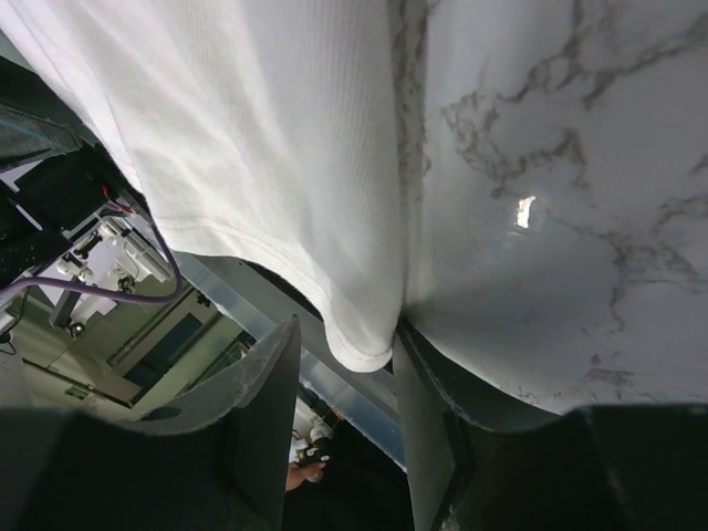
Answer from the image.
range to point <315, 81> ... 7.0 cm
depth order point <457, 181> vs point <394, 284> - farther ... point <394, 284>
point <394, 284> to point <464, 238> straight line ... 3.3 cm
